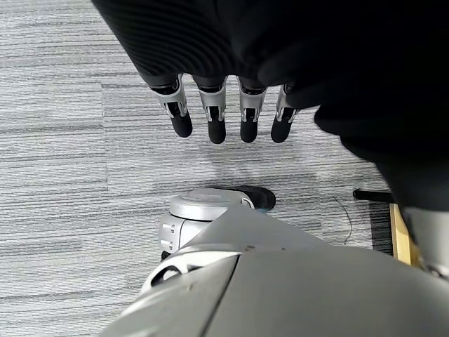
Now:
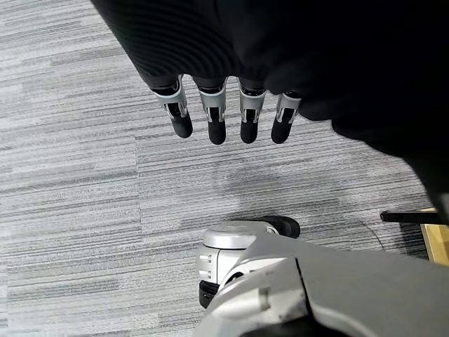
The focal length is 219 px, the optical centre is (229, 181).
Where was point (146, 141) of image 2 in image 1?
[114, 91]
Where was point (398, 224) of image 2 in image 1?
[368, 202]
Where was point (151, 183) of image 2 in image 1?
[119, 140]
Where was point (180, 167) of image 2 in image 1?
[154, 125]
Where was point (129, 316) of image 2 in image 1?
[93, 277]
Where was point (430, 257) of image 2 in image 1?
[393, 235]
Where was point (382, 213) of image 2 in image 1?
[354, 191]
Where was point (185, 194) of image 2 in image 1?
[159, 156]
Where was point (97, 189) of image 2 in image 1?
[55, 142]
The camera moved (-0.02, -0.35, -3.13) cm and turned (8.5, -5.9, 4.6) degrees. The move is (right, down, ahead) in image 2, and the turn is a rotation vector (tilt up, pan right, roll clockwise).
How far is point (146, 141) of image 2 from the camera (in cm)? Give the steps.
In image 1: (114, 91)
Lens distortion: small
Corrected for the turn = (114, 91) rotated by (-8.5, 5.9, -4.6) degrees = (141, 138)
Shift in x = 141 - 146 = -5 px, too small to triangulate
Depth ≈ 62.9 cm
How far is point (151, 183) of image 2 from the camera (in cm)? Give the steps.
In image 1: (119, 140)
Lens distortion: small
Corrected for the turn = (119, 140) rotated by (-8.5, 5.9, -4.6) degrees = (146, 182)
Shift in x = 146 - 151 = -5 px, too small to triangulate
Depth ≈ 60.4 cm
